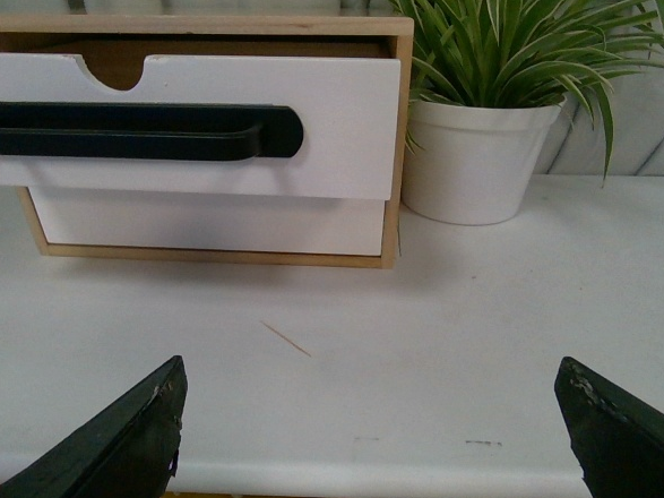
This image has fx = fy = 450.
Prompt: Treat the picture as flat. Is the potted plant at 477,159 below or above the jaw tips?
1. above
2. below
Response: 1. above

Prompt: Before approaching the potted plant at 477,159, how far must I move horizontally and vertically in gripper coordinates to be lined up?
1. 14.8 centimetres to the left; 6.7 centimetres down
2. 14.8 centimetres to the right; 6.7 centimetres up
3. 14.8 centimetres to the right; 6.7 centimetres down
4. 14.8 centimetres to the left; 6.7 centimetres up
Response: 3. 14.8 centimetres to the right; 6.7 centimetres down

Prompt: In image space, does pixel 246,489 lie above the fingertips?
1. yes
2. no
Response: 2. no

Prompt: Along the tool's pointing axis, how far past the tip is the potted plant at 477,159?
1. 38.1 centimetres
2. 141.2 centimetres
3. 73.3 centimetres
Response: 1. 38.1 centimetres

